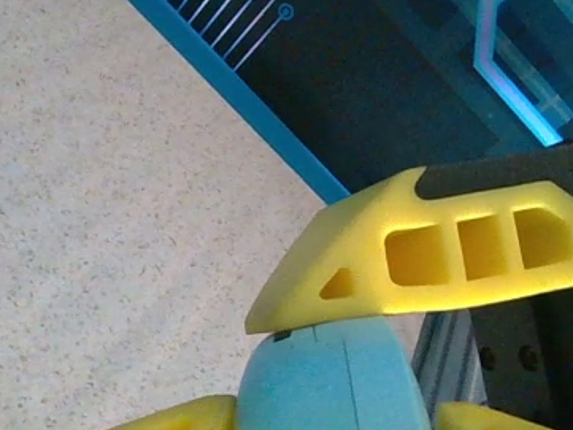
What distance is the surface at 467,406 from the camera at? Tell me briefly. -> 8.5 centimeters.
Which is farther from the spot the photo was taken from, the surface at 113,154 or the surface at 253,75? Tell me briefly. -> I'd go with the surface at 253,75.
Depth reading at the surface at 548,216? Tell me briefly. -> It's roughly 11.0 centimeters from the lens.
